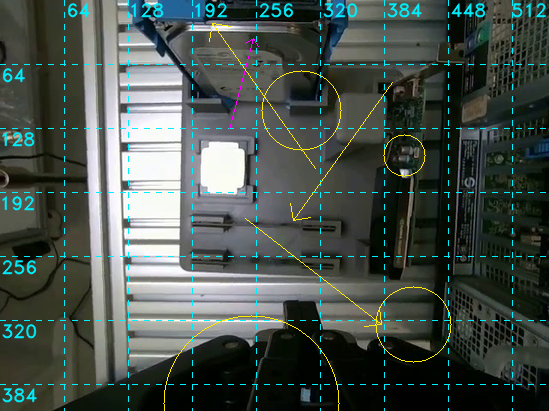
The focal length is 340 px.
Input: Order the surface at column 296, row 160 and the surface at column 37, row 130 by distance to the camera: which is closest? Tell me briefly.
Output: I'd say the surface at column 296, row 160.
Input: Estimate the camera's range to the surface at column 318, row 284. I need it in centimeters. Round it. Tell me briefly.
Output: Estimated at 35 centimetres.
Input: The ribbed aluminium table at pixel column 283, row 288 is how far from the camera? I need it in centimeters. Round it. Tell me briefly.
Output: Estimated at 35 centimetres.
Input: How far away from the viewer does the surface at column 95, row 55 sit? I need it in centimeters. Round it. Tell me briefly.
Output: Close to 34 centimetres.
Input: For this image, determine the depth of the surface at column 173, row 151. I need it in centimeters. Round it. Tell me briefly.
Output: 35 centimetres, roughly.
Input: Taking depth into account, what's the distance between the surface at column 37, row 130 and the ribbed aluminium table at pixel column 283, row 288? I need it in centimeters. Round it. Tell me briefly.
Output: About 115 centimetres, straight-line.
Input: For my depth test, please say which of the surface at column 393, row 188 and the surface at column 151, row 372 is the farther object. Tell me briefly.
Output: It's the surface at column 393, row 188.
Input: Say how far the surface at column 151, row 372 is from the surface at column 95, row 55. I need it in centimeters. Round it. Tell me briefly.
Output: Looks like 36 centimetres.
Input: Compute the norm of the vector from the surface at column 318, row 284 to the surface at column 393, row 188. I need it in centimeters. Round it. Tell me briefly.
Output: Approximately 13 centimetres.
